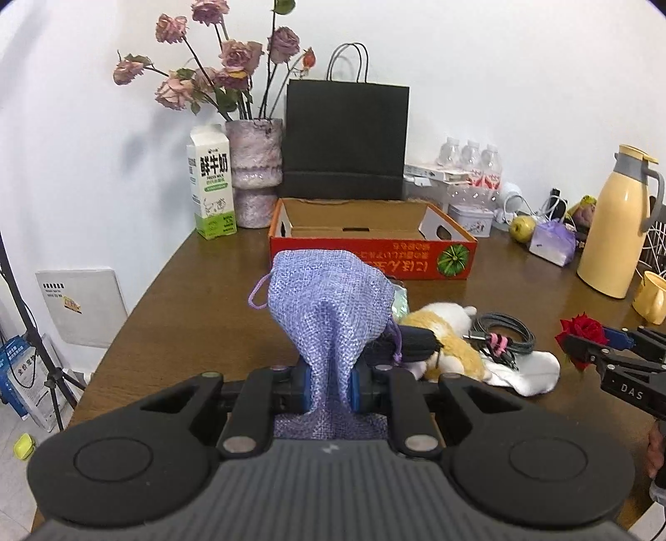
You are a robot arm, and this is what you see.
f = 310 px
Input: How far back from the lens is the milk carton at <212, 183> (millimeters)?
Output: ~567 mm
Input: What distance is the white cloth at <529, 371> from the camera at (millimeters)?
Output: ~286 mm
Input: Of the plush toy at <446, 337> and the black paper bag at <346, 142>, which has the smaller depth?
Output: the plush toy
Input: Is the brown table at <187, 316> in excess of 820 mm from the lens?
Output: no
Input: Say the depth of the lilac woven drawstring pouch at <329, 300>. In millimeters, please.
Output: ~128 mm
